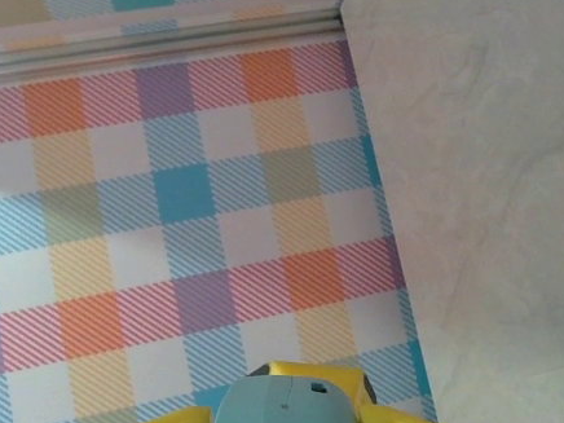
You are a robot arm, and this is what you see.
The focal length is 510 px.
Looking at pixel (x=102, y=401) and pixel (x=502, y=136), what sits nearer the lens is pixel (x=502, y=136).
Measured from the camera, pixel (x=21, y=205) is 30.5 inches away.
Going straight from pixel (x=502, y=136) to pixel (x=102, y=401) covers 25.2 inches.
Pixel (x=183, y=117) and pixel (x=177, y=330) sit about 13.4 inches from each other.
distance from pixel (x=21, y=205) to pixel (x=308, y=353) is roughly 19.7 inches
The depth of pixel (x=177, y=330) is 30.1 inches.
